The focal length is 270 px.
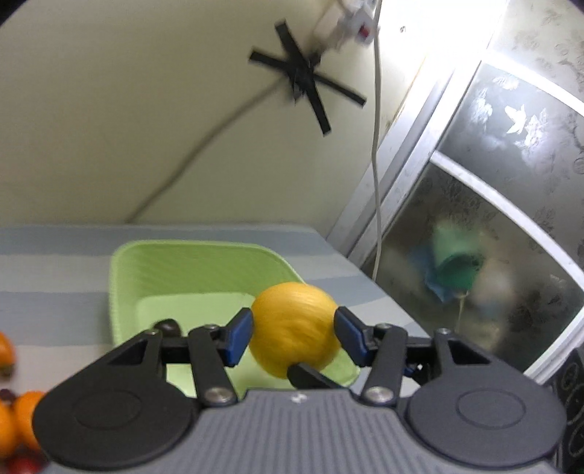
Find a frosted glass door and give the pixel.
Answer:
(503, 204)

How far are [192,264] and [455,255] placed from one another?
0.465m

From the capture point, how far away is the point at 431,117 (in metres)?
0.457

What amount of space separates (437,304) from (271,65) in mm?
517

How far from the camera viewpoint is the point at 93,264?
22.5 cm

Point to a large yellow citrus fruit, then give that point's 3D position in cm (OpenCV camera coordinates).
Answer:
[294,328], at (-0.3, 4.0, 13.8)

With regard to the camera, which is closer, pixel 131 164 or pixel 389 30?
pixel 131 164

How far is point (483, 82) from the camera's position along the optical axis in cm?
37.2

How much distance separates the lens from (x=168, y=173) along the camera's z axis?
305mm

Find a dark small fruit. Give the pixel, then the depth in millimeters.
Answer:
[168, 326], 186 millimeters

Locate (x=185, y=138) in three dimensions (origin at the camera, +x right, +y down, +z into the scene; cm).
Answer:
(-13.7, -13.6, 28.9)

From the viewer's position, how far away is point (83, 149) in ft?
0.700

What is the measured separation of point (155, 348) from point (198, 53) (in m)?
0.297

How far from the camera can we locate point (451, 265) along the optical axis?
0.479 m

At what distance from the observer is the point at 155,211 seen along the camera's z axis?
0.324 metres

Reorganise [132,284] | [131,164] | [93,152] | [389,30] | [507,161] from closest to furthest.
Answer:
[132,284], [93,152], [131,164], [389,30], [507,161]

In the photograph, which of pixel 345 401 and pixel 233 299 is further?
pixel 233 299

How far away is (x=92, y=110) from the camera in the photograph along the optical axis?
194 millimetres

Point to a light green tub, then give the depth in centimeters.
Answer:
[204, 269], 25.3 centimeters

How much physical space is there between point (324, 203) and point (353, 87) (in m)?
0.232

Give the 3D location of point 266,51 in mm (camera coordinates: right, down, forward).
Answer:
(-40, -245, 268)
